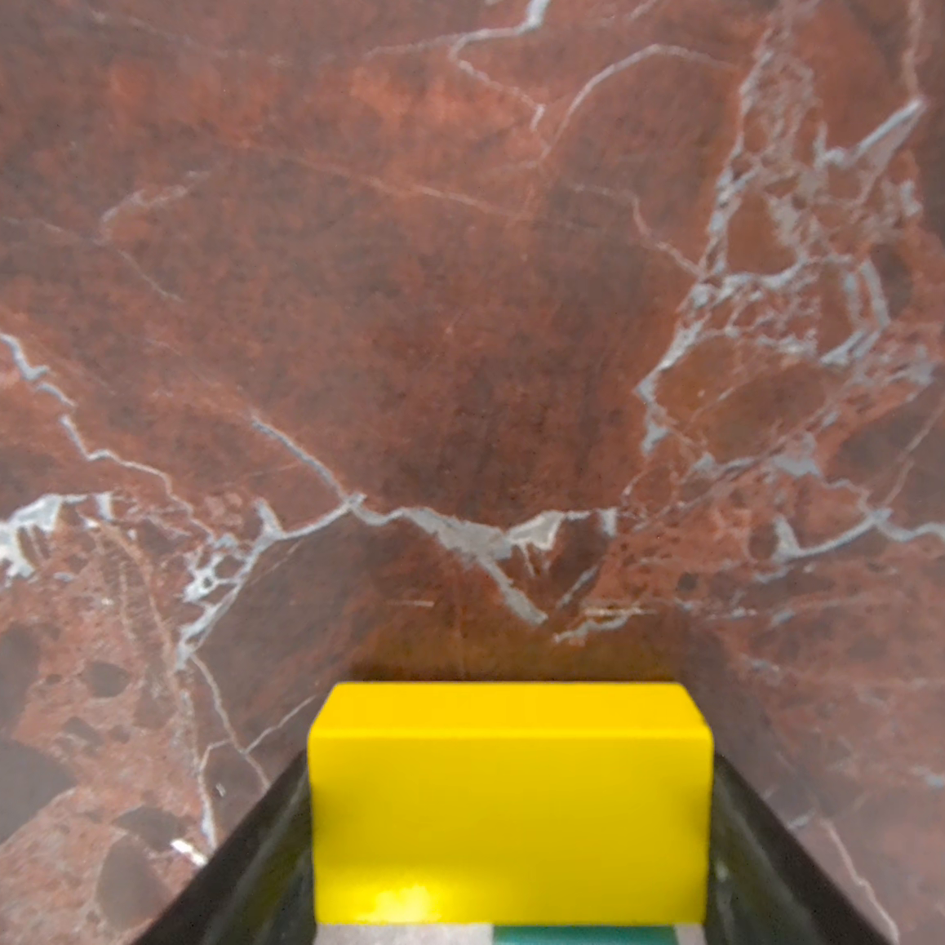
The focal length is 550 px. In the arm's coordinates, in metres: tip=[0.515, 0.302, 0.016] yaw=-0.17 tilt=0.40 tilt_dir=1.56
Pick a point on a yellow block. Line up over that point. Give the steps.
Yellow block: pixel (509, 804)
Where the gripper would land: (510, 771)
Gap right in the picture ≈ 0.000 m
Gap up in the picture ≈ 0.003 m
Picture right, in the arm's axes = (cos(yaw), sin(yaw)) = (cos(-0.17), sin(-0.17)) = (0.986, -0.169)
Picture up, in the arm's axes = (-sin(yaw), cos(yaw)) = (0.169, 0.986)
Move = gap right * picture right + gap up * picture up = 0.000 * (0.986, -0.169) + 0.003 * (0.169, 0.986) = (0.001, 0.003) m
Target = tip + move = (0.515, 0.302) + (0.001, 0.003) = (0.516, 0.305) m
Length of the move = sqrt(0.001^2 + 0.003^2) = 0.003 m
Lined up to begin with (within 0.02 m)? 0.003 < 0.02, so yes
